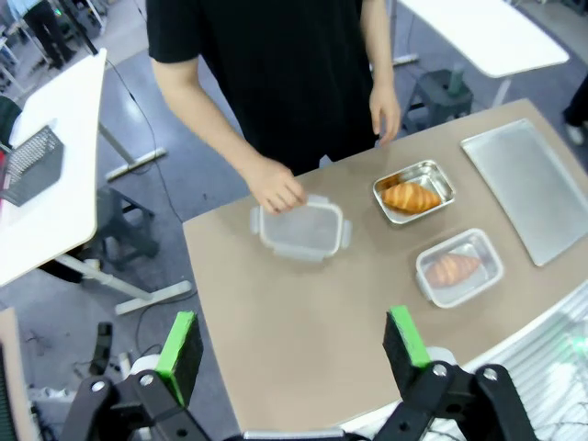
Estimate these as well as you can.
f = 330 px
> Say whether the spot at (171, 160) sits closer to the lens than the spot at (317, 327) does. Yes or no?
No.
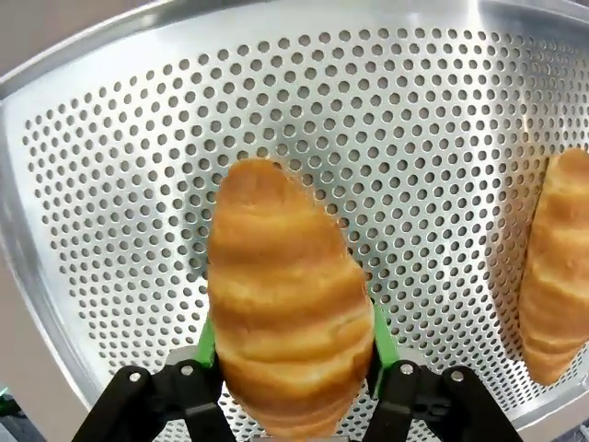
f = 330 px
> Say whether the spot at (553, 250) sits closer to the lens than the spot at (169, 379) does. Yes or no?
No.
